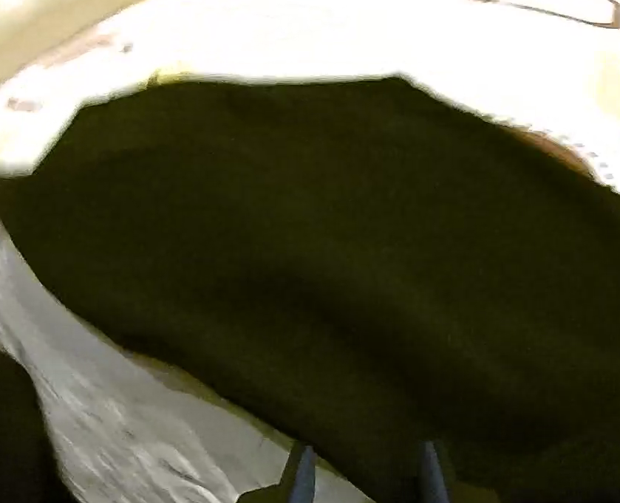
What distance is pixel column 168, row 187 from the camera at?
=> 257 mm
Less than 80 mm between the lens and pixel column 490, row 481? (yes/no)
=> no
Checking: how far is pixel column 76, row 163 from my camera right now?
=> 322 mm
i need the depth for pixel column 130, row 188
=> 268 mm
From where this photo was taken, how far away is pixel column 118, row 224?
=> 248 mm
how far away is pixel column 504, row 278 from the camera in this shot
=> 176 mm
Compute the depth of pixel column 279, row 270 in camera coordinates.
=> 191 mm
